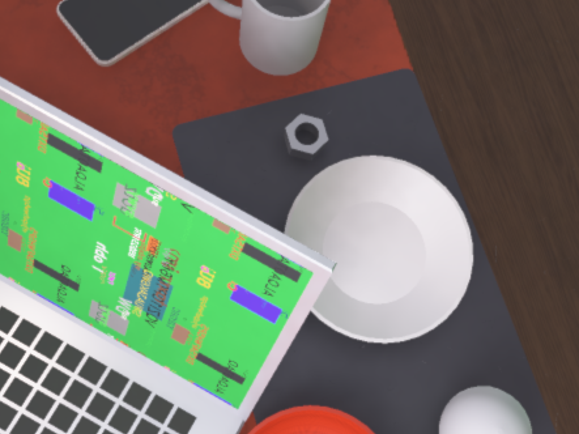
Operator: Need depth of the nut seen at (305, 126) from the camera. Roughly is fine.
Robot: ~698 mm
Operator: Give the depth of the point at (553, 284) relative to the camera. Roughly is fine.
Robot: ~1553 mm
Operator: Depth check: which is nearer the camera, the point at (182, 222) or the laptop seen at (20, 332)?
Robot: the point at (182, 222)
Operator: Check: the point at (234, 196) nearer than 2000 mm to camera? (yes/no)
Robot: yes
Operator: I'd like the distance from the camera to the point at (335, 123). Roughly is fine.
Robot: ~711 mm
Operator: Work out how far the laptop seen at (20, 332) is from the nut seen at (305, 126). Roughly is fine.
Robot: ~276 mm
